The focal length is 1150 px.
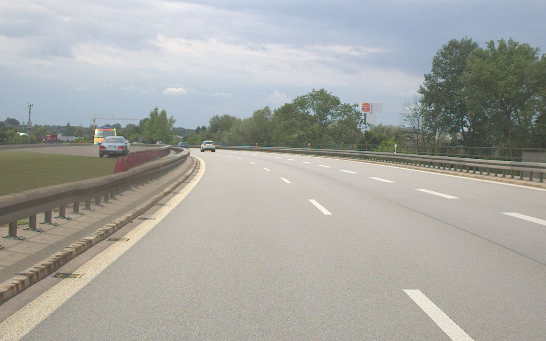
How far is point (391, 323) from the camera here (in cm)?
935

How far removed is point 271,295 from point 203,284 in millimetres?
1116

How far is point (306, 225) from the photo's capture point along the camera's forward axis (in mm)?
19655

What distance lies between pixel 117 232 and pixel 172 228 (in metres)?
1.72

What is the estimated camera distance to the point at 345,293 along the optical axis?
11.2 metres

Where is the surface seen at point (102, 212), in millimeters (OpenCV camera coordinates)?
(-3126, 761, 20998)

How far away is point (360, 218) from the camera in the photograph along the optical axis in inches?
847

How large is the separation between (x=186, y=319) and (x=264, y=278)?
2.74 m

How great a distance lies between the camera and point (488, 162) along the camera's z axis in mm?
47709

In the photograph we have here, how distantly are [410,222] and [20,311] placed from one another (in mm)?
11398

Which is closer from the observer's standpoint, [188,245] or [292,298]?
[292,298]

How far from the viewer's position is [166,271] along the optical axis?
42.8 ft

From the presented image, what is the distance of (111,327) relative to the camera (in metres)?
9.14

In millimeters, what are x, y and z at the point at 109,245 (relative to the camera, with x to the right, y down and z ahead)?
(-2317, 1057, 16309)

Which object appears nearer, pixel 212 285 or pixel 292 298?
pixel 292 298

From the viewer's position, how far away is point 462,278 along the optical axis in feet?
40.5

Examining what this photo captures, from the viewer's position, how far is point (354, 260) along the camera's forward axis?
14.2 meters

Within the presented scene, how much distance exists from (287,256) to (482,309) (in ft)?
15.5

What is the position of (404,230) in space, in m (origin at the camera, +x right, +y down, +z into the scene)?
(2.14, 0.97, 18.66)

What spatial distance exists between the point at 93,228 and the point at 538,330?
10011 mm

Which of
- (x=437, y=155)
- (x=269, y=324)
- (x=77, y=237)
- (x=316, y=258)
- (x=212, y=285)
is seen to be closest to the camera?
(x=269, y=324)

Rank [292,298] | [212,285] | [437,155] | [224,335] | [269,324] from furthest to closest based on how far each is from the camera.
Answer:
1. [437,155]
2. [212,285]
3. [292,298]
4. [269,324]
5. [224,335]
